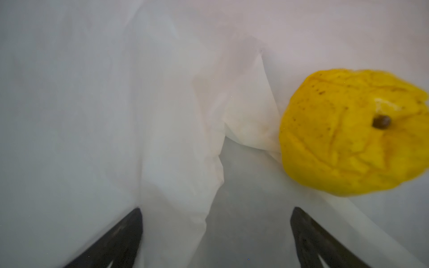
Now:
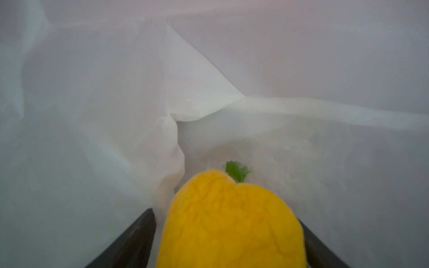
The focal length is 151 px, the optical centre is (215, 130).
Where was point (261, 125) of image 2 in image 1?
[290, 63]
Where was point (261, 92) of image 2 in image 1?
[289, 42]
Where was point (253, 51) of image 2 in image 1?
[281, 13]
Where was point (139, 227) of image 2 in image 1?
on the gripper
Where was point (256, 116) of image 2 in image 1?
[286, 57]
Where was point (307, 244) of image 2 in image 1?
on the gripper
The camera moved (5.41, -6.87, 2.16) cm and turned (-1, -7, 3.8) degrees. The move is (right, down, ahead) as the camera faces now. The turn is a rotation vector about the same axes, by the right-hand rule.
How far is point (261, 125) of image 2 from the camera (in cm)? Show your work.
Same point in image 1: (290, 63)
Lens distortion: small, but non-square pixels can throw off triangulation
Depth by eye ≈ 12.2 cm
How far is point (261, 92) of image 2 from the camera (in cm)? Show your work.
Same point in image 1: (289, 42)
Lens distortion: small, but non-square pixels can throw off triangulation
Depth by eye ≈ 13.1 cm
